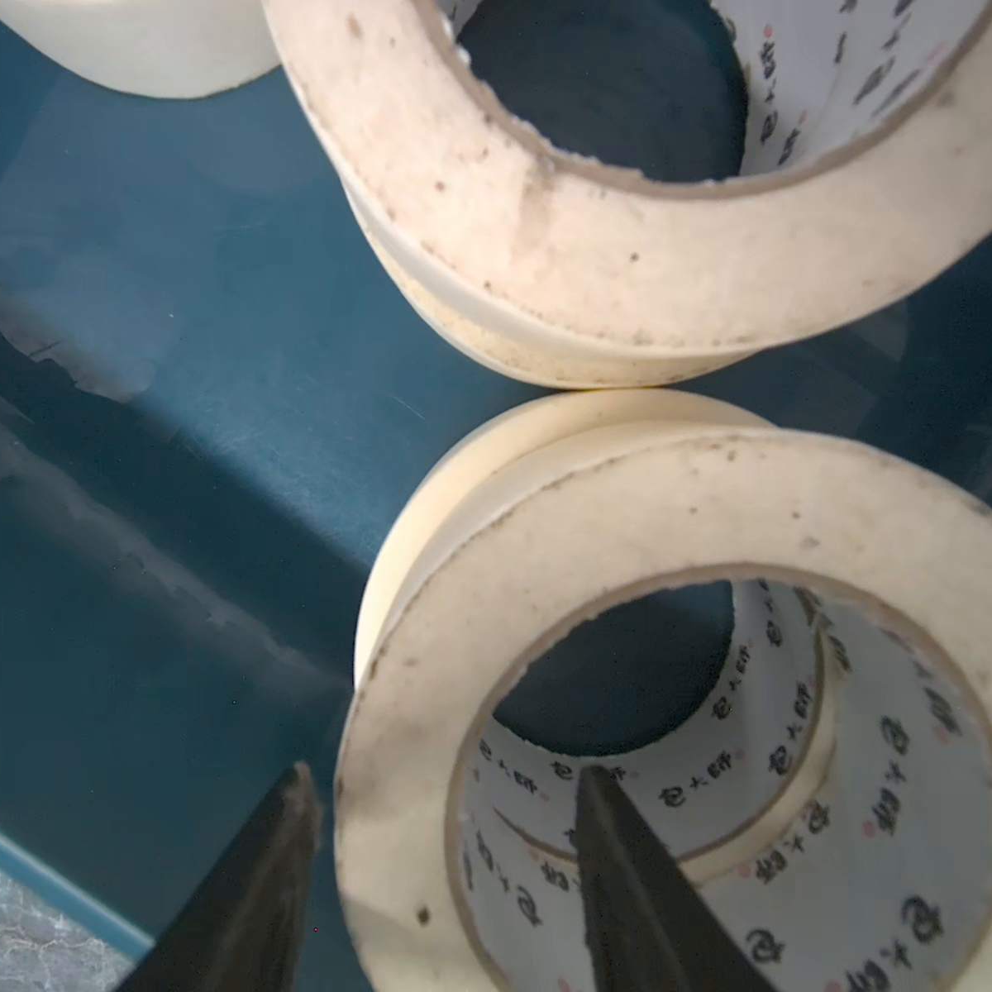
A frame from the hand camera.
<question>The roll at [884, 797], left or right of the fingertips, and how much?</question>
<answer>The left/right gap between the gripper fingers and the roll at [884, 797] measures 0.080 metres to the right.</answer>
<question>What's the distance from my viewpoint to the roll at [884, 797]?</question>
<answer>The estimated depth of the roll at [884, 797] from the camera is 0.100 metres.</answer>
